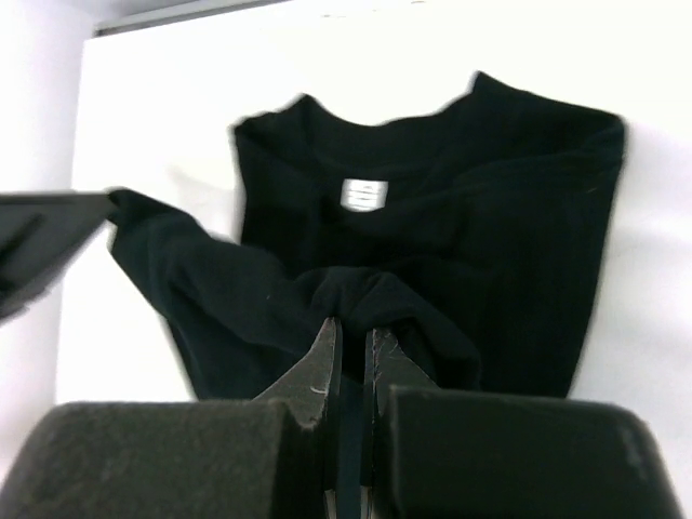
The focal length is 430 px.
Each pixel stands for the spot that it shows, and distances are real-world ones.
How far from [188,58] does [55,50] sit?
1.334ft

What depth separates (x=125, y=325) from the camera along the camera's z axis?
20.05 inches

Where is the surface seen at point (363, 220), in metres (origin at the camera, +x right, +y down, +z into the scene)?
(0.008, -0.026, 0.261)

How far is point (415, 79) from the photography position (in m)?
0.253

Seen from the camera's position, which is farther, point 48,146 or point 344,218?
point 48,146

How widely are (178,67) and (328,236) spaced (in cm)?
29.7

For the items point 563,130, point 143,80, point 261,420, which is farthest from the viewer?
point 143,80

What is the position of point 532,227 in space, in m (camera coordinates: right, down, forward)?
(0.086, -0.016, 0.200)

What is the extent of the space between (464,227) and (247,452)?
0.202 metres

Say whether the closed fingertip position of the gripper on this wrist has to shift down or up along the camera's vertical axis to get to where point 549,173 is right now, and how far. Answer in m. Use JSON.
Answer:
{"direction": "up", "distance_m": 0.065}

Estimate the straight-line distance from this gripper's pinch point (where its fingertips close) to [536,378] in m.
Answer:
0.105

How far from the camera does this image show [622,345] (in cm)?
18.2

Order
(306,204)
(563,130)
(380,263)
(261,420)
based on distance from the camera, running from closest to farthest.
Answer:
(261,420), (563,130), (380,263), (306,204)

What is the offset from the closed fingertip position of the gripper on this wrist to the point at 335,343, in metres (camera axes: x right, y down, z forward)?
(-0.002, -0.001, -0.033)

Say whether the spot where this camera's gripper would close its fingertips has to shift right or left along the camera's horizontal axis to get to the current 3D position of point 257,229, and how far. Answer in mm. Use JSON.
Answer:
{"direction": "left", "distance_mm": 68}

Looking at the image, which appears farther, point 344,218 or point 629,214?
point 344,218

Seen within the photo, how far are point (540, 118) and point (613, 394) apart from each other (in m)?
0.131

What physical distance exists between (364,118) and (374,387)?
8.91 inches

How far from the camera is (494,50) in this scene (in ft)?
0.727

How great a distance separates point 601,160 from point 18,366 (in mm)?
924

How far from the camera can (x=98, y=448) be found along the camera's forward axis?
0.031 meters

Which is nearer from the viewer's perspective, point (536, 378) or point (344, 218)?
point (536, 378)

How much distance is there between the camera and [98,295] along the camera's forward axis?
567 millimetres

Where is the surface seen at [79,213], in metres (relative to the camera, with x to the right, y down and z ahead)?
(-0.160, -0.029, 0.248)

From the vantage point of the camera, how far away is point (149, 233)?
253 millimetres

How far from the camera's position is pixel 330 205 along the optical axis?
0.282 meters

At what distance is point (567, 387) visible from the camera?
7.55 inches
